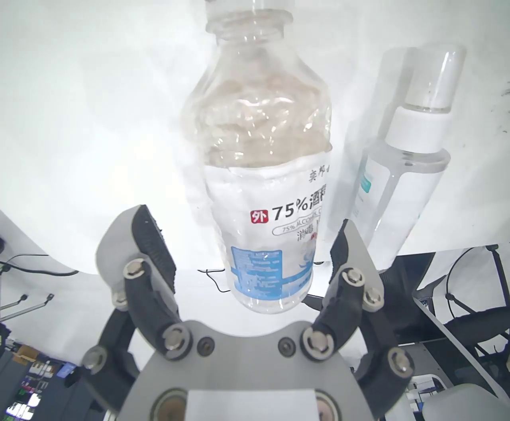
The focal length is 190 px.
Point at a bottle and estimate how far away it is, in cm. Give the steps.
Position in the image: (403, 167)
Endpoints: (384, 139), (443, 170)
Size in pixels = √((443 - 384)² + (170 - 139)²) = 67 px
Real size ≈ 3.3 cm
Distance = focal length · real size / size in pixels = 190 · 3.3 / 67 = 9.4 cm
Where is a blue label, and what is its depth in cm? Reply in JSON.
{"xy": [259, 272], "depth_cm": 10.3}
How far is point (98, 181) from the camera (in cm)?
14.9
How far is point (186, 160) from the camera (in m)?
0.134
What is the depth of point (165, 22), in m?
0.086
